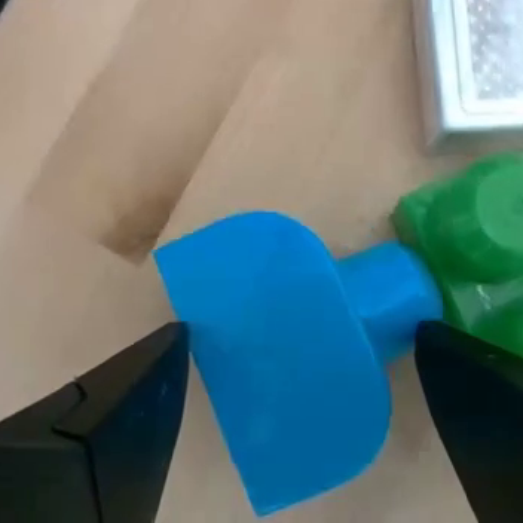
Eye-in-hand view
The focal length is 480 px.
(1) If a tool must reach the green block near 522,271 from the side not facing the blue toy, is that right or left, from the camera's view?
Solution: right
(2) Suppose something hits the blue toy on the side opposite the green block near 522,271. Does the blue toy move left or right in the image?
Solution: right
